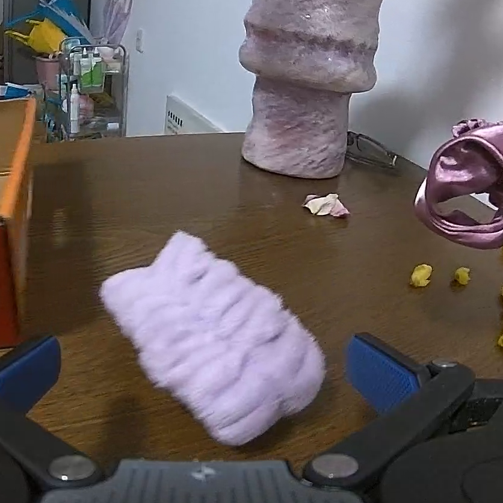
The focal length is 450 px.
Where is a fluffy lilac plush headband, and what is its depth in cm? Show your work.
Pixel: (214, 336)
Endpoints: (156, 386), (268, 289)
Apparent size = √((268 − 156)² + (386 − 289)²) = 148 px
Actual size ≈ 5.8 cm
Depth = focal length × actual size ÷ apparent size = 450 × 5.8 ÷ 148 = 17.6 cm
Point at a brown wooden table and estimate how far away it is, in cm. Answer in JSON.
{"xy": [184, 192], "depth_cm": 38.3}
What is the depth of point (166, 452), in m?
0.166
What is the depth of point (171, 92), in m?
1.403
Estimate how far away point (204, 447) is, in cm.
16.9
